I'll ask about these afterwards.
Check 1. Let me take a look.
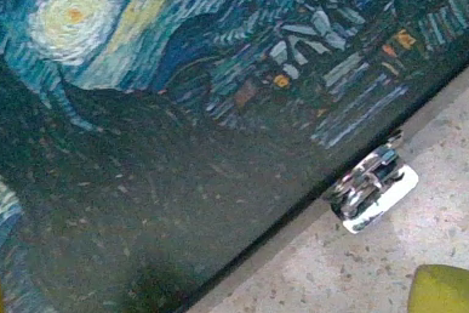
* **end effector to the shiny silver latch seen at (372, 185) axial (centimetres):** 4.7
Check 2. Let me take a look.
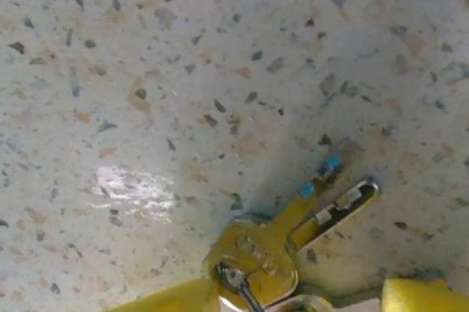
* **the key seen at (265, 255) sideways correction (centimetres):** 0.6 left
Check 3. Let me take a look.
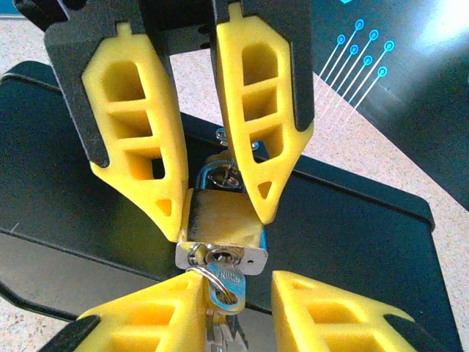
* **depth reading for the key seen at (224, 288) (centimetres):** 8.9
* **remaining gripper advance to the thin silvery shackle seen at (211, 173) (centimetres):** 4.0
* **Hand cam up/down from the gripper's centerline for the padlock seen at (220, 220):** up
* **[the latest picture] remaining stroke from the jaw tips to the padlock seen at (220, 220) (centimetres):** 1.4
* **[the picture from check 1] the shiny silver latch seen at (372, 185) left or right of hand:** right
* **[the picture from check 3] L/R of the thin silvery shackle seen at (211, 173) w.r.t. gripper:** left
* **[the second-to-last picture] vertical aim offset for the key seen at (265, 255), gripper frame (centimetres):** 0.8 up
